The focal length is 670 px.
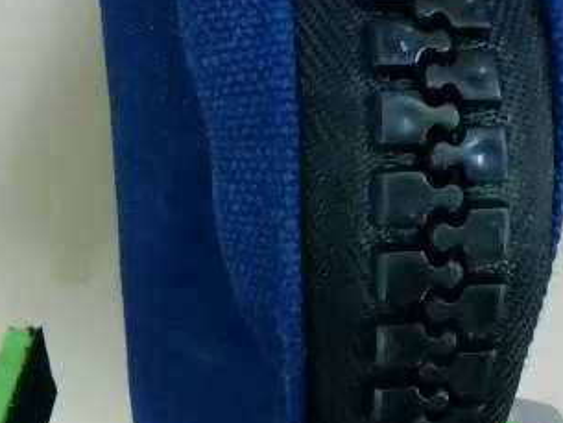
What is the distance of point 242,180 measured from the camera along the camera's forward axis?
0.235ft

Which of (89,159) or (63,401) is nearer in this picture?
(89,159)

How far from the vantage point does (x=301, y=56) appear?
6.8 cm

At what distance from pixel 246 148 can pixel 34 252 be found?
0.113 metres

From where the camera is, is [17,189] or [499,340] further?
[17,189]

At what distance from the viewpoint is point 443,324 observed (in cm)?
7.2

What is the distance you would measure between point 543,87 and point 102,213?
118 millimetres

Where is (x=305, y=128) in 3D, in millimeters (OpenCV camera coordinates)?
(3, -8, 69)

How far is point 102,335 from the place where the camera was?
0.181 meters

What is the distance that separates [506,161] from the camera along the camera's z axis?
6.9cm

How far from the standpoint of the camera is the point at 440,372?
0.071 meters

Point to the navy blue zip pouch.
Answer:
(198, 82)

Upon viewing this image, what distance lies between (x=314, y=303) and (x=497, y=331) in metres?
0.021

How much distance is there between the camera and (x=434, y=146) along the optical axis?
0.068 m

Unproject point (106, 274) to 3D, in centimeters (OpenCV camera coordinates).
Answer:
(-4.5, 1.7, 17.1)

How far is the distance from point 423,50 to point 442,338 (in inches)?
1.20

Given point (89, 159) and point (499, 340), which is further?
point (89, 159)

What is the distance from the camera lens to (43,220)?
161 millimetres
